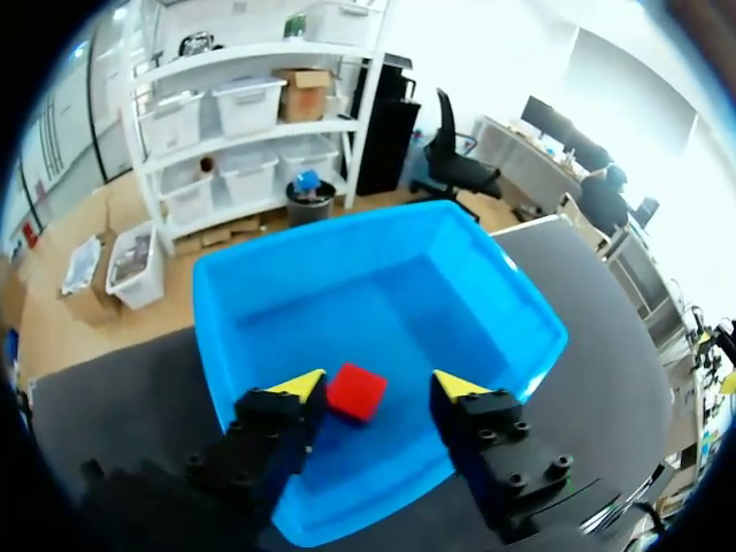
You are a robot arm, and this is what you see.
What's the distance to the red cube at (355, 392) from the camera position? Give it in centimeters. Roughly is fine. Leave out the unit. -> 14
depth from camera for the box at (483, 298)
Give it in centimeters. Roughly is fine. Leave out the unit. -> 21
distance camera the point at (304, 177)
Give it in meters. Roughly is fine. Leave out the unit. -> 1.06
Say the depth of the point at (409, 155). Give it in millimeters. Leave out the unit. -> 1591
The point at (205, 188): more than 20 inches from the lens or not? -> yes
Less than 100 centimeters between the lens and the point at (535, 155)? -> no
